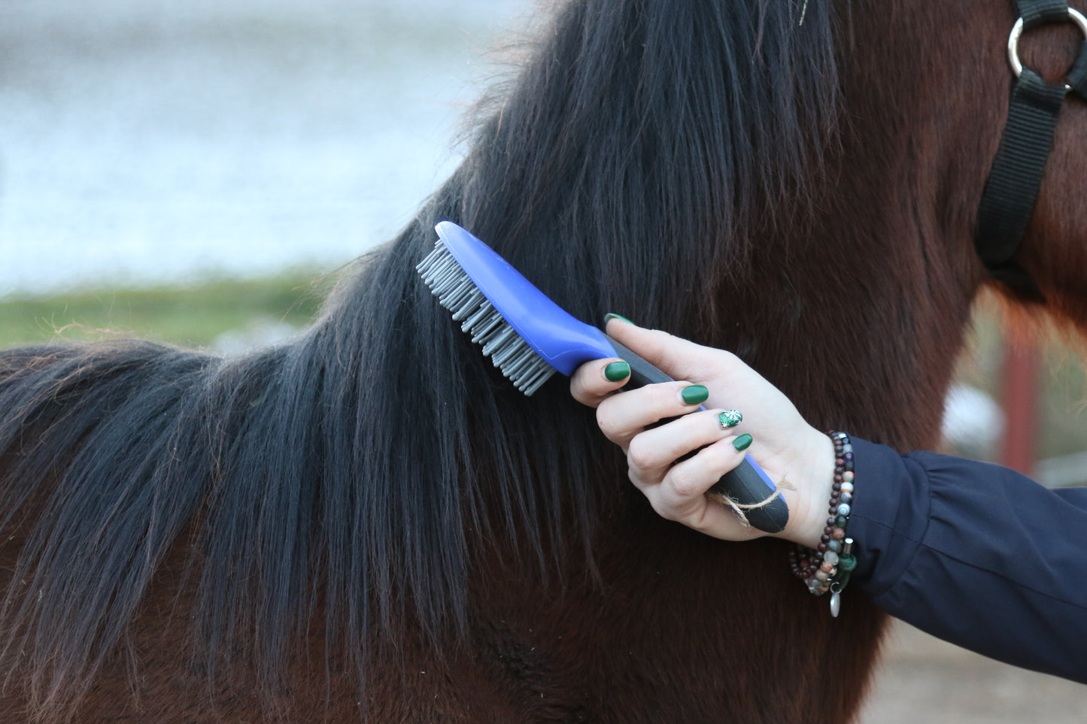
Input: What size is the mane brush at (x=556, y=345) along its longest edge?
Output: roughly 21.7 cm
Input: The length of the black rubber brush handle is what?
Output: roughly 12.7 cm
Input: How far does the mane brush at (x=556, y=345) lie from the point of view of this shot?
Output: roughly 65.0 cm
